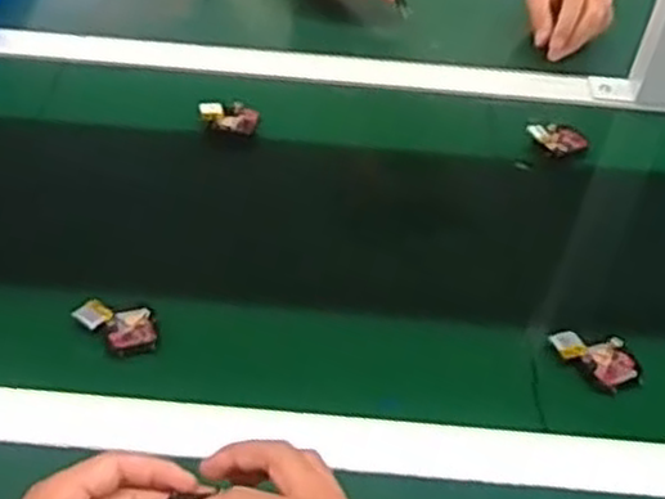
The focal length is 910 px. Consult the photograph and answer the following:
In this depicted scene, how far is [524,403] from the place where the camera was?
1.963ft

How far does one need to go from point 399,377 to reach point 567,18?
0.441m

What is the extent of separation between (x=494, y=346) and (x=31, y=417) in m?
0.309

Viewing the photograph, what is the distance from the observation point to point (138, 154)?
0.809 m

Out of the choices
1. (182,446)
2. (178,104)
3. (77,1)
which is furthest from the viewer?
(77,1)

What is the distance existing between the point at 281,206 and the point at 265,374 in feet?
0.909

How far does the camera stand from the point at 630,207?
0.949 m

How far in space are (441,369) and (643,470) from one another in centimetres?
13.7

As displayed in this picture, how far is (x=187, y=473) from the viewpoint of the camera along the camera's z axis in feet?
1.547

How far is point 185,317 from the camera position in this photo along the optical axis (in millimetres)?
618

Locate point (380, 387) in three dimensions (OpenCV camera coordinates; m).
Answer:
(0.030, 0.090, 0.588)

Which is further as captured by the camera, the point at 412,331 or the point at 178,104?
the point at 178,104

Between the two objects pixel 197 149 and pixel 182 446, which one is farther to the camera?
pixel 197 149

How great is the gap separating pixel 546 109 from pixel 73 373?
1.776ft

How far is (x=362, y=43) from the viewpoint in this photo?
37.83 inches

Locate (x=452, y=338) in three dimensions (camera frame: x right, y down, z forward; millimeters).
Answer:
(79, 60, 604)

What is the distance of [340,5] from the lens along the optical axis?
3.240 feet

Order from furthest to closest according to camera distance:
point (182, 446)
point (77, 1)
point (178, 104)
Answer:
point (77, 1)
point (178, 104)
point (182, 446)

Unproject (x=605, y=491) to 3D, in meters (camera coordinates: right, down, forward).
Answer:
(0.165, 0.148, 0.552)

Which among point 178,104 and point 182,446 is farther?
point 178,104

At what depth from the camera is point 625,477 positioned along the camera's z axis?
560 mm

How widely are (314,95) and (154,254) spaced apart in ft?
0.678

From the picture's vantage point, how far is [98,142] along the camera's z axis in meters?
0.814
